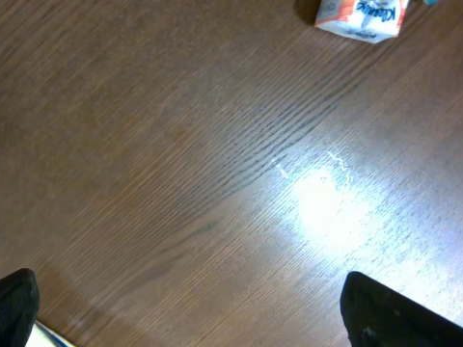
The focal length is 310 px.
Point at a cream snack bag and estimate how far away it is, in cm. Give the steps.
Pixel: (361, 19)
Edges: (316, 21), (401, 21)
Size in the image = 401 − 316 = 85 px
Real size ≈ 5.5 cm
Distance from the camera = focal length × real size ÷ size in the image = 310 × 5.5 ÷ 85 = 20.1 cm
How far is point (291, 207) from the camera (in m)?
0.26
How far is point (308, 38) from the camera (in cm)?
23.4
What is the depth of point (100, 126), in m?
0.21
